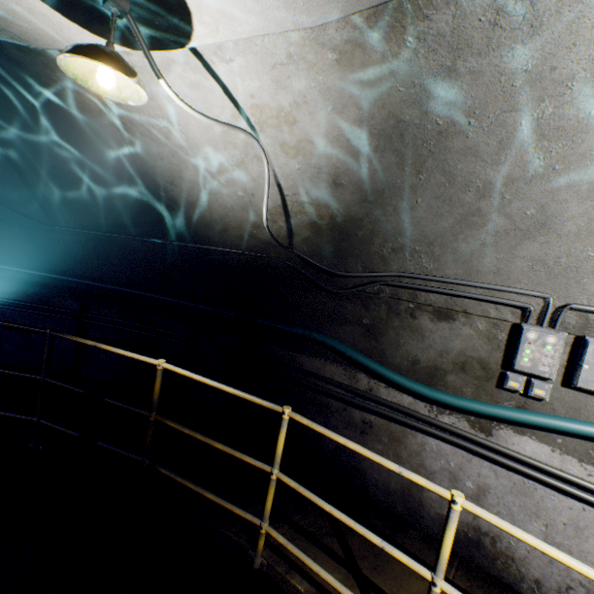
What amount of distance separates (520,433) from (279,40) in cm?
363

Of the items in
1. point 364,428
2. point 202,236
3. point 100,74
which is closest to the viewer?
point 100,74

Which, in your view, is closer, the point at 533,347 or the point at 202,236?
the point at 533,347

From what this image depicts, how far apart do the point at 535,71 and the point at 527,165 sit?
584mm

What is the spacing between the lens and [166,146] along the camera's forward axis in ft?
11.4

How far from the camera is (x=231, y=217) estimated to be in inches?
152

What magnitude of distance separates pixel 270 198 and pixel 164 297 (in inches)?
82.4

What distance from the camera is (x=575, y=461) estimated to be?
2428 millimetres

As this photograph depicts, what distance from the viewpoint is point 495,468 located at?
2.76m

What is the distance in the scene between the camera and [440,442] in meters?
3.04

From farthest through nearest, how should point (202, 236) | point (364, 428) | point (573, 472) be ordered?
point (202, 236), point (364, 428), point (573, 472)

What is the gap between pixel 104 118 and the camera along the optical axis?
344 centimetres

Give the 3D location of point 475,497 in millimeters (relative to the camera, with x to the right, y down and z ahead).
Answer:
(1660, 1866, 2848)

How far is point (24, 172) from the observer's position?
4.08 meters

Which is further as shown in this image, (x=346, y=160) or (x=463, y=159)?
(x=346, y=160)

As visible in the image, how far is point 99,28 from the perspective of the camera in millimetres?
2281

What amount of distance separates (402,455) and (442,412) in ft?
2.15

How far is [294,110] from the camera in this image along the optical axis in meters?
2.63

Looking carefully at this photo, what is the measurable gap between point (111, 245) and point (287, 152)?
299 cm

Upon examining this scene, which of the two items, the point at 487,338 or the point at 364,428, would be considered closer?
the point at 487,338

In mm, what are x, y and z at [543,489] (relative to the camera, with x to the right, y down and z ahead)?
(2054, 1607, 2545)

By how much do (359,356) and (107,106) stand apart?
148 inches

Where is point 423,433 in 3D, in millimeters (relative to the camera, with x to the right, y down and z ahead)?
(1293, 1390, 3132)
